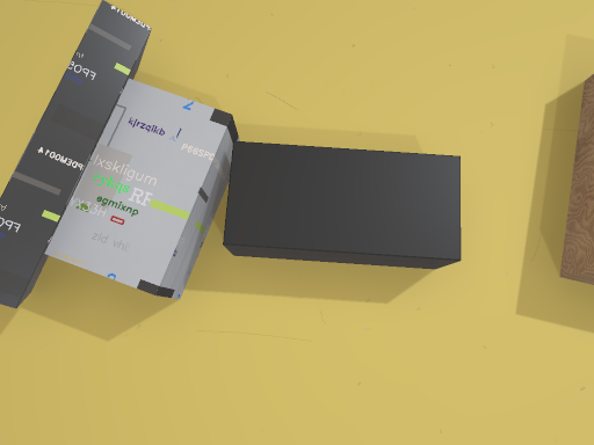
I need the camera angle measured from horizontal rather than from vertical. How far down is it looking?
78°.
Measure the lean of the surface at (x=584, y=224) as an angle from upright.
0°.
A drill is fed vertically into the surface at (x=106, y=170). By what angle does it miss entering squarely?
0°.
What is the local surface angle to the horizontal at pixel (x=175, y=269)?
90°.
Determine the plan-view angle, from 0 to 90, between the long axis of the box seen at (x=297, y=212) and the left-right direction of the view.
4°.
